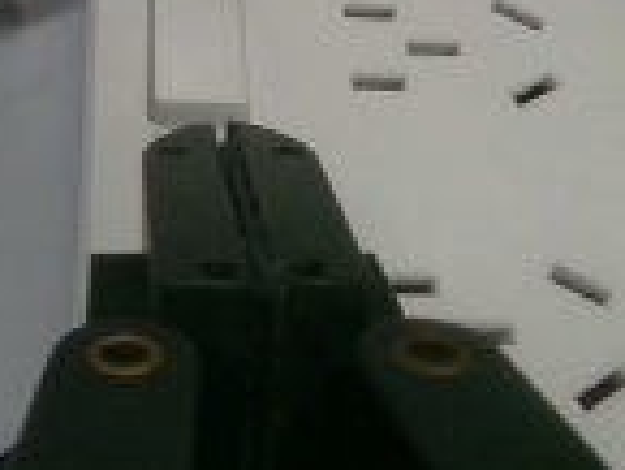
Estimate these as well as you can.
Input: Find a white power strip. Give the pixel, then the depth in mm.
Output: column 415, row 40, 145 mm
